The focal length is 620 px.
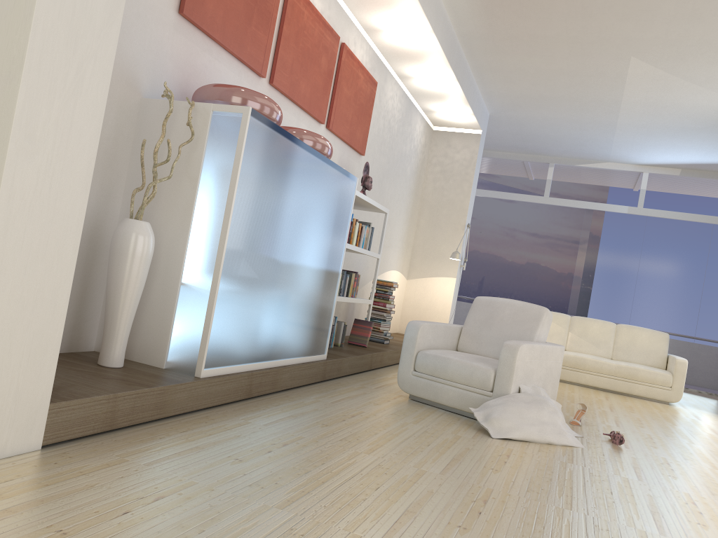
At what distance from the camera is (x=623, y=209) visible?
34.7 feet

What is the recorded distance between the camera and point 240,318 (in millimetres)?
3402

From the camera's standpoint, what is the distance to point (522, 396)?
13.2 ft

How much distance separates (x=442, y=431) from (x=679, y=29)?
176 inches

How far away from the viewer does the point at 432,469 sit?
9.23 ft

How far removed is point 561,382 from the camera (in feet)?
25.3

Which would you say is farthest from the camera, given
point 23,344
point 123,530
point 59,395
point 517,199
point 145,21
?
point 517,199

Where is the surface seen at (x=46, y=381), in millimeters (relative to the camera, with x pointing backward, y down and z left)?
(-2160, 391, 1085)

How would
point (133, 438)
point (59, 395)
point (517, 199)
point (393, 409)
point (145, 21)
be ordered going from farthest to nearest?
point (517, 199), point (393, 409), point (145, 21), point (133, 438), point (59, 395)

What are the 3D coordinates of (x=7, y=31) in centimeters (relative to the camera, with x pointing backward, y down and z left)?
(-192, -73, 108)

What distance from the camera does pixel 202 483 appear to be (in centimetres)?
214

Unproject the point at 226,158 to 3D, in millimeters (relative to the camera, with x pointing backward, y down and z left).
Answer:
(-3177, -564, 675)

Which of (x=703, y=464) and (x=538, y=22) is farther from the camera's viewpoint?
(x=538, y=22)

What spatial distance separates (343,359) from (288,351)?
3.30 feet

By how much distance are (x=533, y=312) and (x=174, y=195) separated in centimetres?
282

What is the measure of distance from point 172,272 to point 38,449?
122 centimetres

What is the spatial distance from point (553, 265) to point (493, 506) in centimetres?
1543

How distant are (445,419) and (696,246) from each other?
8.04m

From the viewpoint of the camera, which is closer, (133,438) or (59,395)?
(59,395)

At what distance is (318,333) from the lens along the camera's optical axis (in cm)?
447

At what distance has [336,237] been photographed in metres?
4.51

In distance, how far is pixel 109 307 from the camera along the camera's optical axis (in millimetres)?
2979

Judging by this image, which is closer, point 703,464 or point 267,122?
point 267,122
